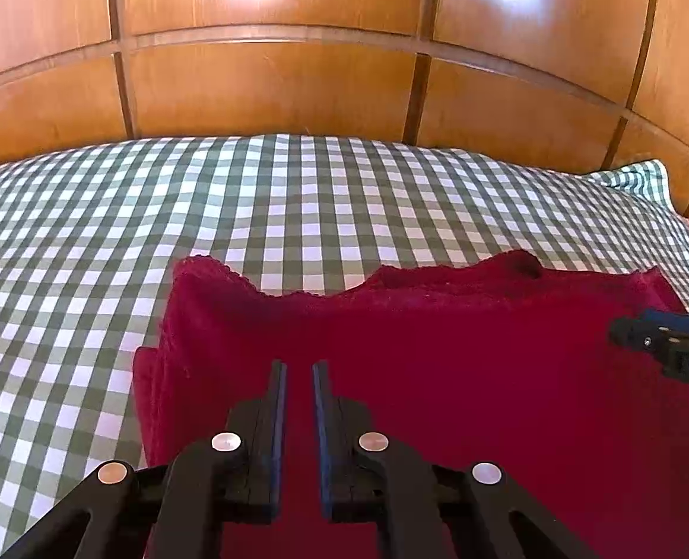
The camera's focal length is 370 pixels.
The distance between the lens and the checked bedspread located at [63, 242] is 25.6 cm.
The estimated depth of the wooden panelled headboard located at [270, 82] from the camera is 41.6 cm.
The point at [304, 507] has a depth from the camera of 14.7 cm.
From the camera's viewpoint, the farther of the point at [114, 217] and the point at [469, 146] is the point at [469, 146].
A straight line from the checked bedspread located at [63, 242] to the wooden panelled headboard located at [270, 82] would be 31.5 cm long.
